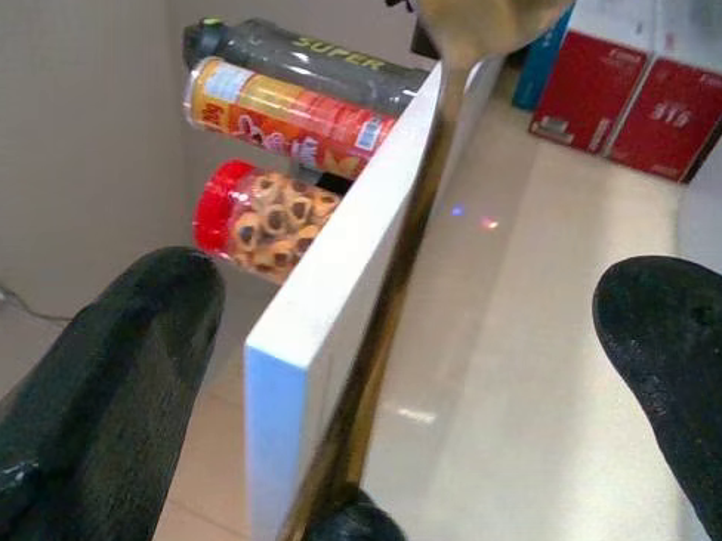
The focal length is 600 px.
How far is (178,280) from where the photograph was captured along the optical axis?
8.7 cm

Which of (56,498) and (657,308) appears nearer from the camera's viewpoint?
(56,498)

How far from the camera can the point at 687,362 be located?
8.1 cm

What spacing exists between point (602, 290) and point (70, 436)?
3.15 inches

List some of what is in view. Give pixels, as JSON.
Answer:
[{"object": "cookie jar", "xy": [298, 107]}]

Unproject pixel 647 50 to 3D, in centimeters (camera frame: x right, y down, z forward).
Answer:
(33.4, -25.7, 67.8)

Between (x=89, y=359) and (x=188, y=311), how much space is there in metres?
0.020

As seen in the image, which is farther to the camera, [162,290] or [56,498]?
[162,290]

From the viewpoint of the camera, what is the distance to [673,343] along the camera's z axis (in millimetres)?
83

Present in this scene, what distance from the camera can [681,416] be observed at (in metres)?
0.084

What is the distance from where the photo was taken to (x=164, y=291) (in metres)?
0.083

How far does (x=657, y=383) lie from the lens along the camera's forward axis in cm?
8.8

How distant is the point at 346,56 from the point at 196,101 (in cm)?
14.4

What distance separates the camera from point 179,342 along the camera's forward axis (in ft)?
0.270

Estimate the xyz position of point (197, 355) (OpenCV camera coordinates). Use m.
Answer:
(-0.024, 0.013, 0.090)

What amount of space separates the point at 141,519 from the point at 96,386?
1.9 cm

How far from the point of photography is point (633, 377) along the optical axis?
9.4 centimetres
